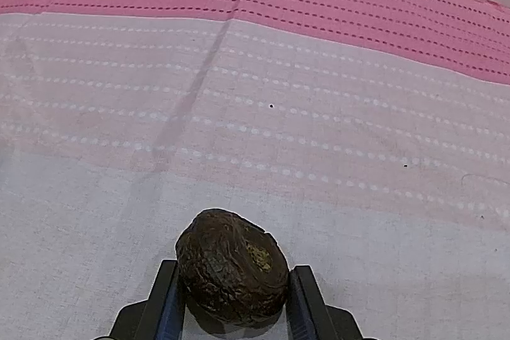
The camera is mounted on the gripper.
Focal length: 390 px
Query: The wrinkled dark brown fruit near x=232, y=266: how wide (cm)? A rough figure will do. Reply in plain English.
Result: The wrinkled dark brown fruit near x=232, y=266: about 4 centimeters.
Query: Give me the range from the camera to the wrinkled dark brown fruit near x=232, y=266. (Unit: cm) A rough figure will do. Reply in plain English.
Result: Its depth is about 11 centimeters.
